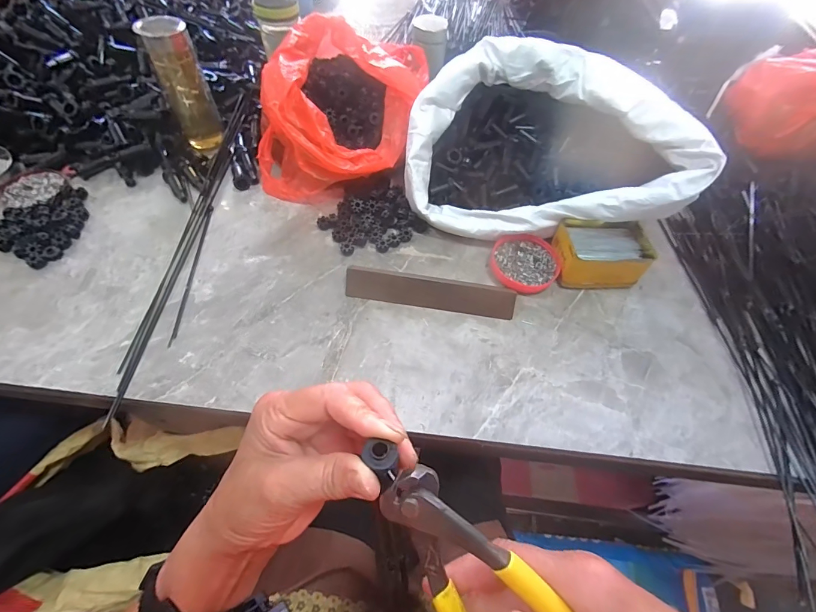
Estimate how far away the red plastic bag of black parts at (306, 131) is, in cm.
60.3
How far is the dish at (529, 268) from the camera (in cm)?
52.4
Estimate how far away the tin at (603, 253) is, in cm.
51.5
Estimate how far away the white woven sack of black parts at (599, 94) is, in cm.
52.9
